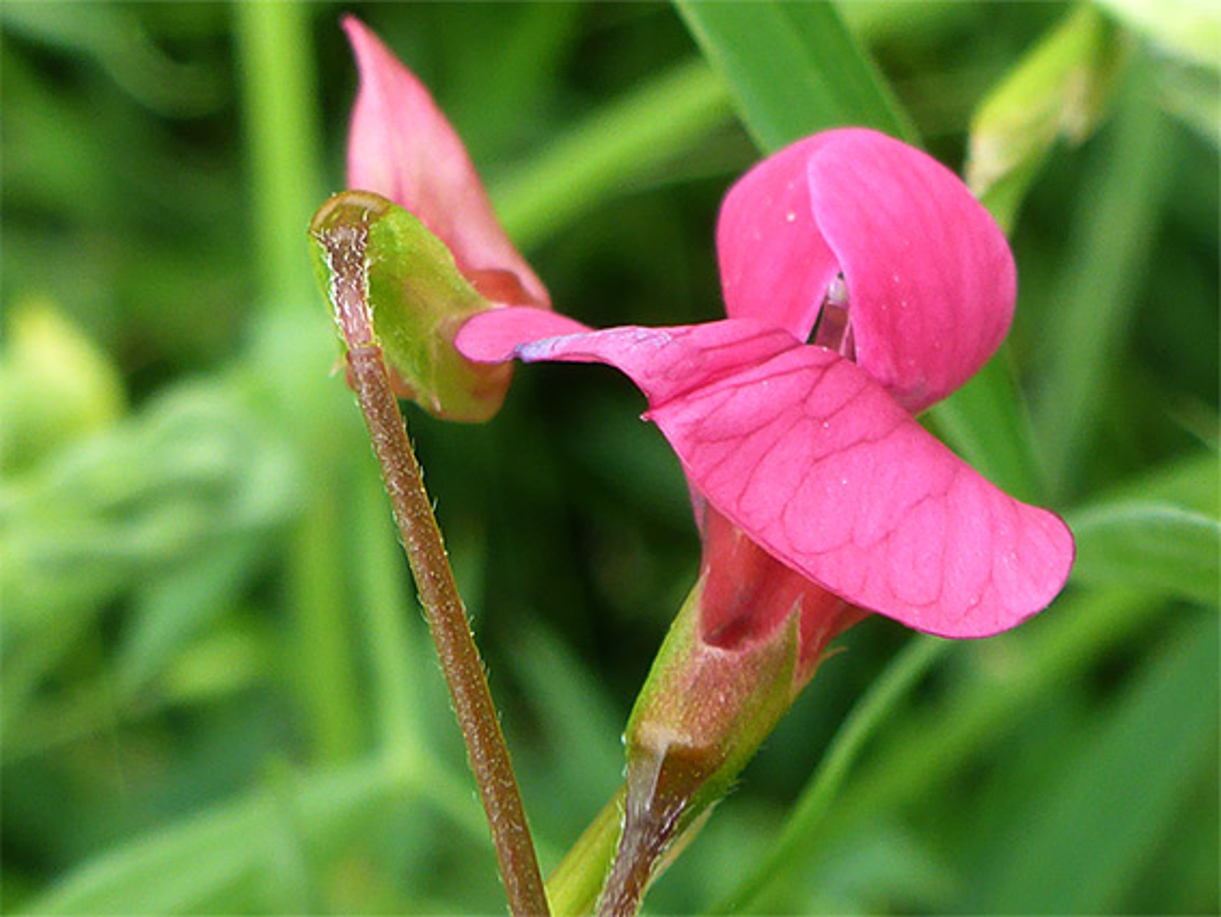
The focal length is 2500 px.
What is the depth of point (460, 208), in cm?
6.4
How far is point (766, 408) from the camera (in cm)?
5.2
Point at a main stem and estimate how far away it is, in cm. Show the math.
Position in the image: (430, 575)
Opposite edges: (333, 231), (533, 911)
Apparent size = √((533 - 333)² + (911 - 231)²) = 709 px
True size ≈ 1.5 cm
Depth = focal length · true size / apparent size = 2500 · 1.5 / 709 = 5.3 cm
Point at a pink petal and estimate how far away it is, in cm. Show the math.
Position in the image: (820, 469)
Opposite edges: (484, 313), (1049, 598)
Apparent size = √((1049 - 484)² + (598 - 313)²) = 633 px
True size ≈ 1.3 cm
Depth = focal length · true size / apparent size = 2500 · 1.3 / 633 = 5.1 cm
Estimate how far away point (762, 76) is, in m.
0.078
